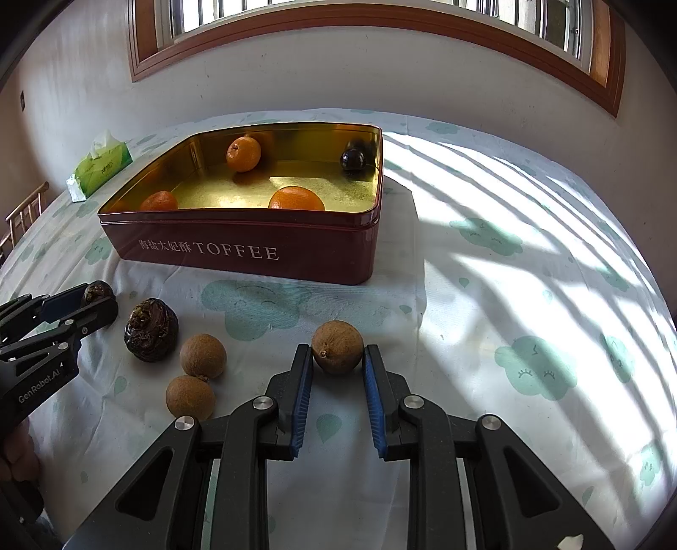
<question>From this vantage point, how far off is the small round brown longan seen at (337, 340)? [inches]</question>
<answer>~4.4 in.</answer>
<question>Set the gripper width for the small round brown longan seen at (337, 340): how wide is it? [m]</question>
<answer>~0.023 m.</answer>
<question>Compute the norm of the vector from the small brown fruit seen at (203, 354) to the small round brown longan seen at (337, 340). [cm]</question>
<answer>~6.5 cm.</answer>
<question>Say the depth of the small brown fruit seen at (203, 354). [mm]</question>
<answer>~110 mm.</answer>
